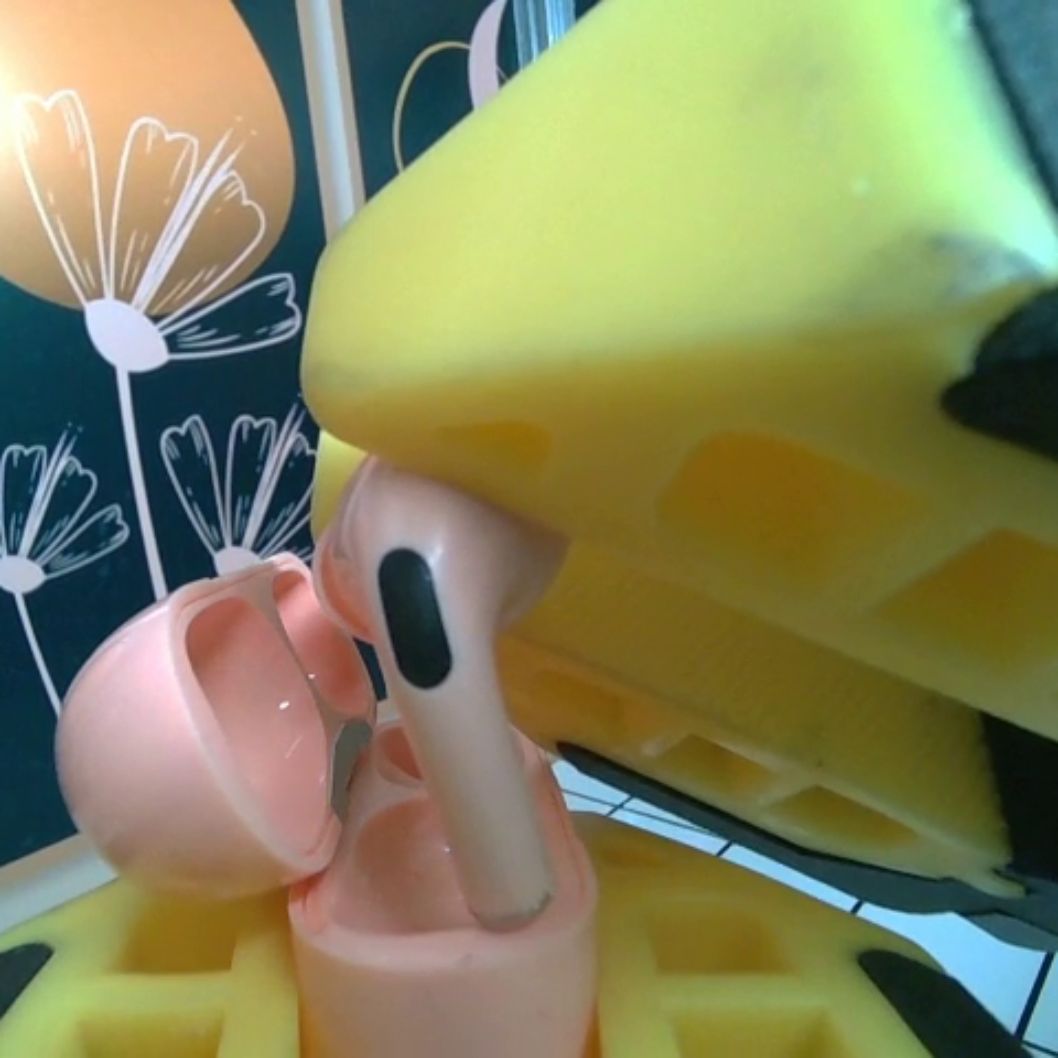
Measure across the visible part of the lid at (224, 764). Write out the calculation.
Real span ~ 2.2 cm
Edges: (170, 597), (265, 890)
Span in the image = sqrt((265 - 170)**2 + (890 - 597)**2) = 308 px
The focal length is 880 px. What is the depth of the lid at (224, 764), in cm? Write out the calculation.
Depth = focal length * real span / span in the image = 880 * 2.2 / 308 = 6.3 cm
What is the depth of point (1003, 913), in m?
0.076
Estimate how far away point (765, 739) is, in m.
0.068
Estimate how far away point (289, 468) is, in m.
0.635
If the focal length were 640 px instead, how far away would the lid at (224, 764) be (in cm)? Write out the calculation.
Depth = focal length * real span / span in the image = 640 * 2.2 / 308 = 4.6 cm
